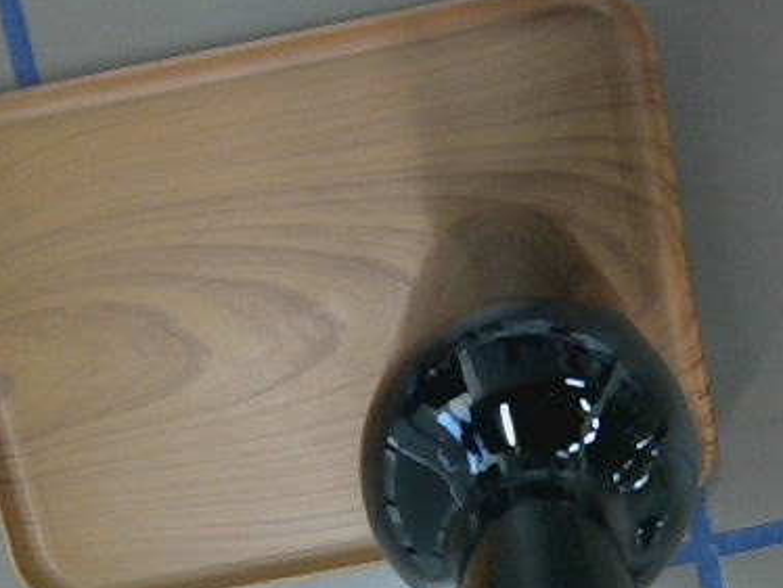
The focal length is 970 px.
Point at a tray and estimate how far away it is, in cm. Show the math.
Location: (176, 247)
Edges: (264, 42), (373, 560)
Apparent span = sqrt((373 - 264)^2 + (560 - 42)^2) = 529 px
Physical span: about 22.4 cm
Depth = focal length * physical span / apparent span = 970 * 22.4 / 529 = 41.1 cm
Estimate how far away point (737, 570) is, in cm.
43.2
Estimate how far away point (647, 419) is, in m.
0.198
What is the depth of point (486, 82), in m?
0.397
